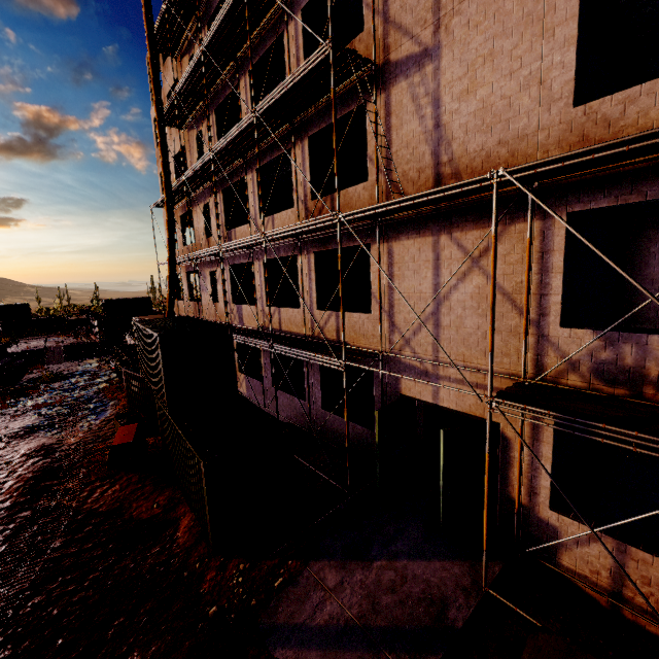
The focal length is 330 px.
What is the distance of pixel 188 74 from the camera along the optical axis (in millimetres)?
15250

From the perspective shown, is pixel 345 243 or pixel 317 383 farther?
pixel 317 383

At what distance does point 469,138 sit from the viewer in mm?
7430

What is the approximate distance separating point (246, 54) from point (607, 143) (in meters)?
15.4

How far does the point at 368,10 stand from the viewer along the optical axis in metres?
9.06

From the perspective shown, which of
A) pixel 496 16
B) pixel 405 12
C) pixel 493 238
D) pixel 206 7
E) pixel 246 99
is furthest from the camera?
pixel 206 7

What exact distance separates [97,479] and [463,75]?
16535 millimetres

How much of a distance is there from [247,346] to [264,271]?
623 cm

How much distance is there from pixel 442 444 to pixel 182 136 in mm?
23794

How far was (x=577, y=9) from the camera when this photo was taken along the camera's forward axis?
573 centimetres

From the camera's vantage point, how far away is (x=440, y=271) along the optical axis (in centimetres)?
842

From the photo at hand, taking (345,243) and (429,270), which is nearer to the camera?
(429,270)

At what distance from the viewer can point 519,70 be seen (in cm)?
651

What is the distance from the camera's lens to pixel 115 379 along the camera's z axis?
2484 centimetres

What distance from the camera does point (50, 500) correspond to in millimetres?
10695

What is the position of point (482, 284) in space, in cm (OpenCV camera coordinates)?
(354, -104, 763)

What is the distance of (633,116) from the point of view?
5367 mm

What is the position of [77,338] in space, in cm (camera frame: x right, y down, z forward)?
(-3500, 122, 4581)

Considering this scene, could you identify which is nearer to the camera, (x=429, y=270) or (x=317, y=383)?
(x=429, y=270)

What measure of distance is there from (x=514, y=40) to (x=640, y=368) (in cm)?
666

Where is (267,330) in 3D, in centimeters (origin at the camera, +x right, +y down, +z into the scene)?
(-302, 2, 1599)

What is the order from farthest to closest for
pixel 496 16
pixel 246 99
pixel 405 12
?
pixel 246 99
pixel 405 12
pixel 496 16

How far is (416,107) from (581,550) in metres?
10.7
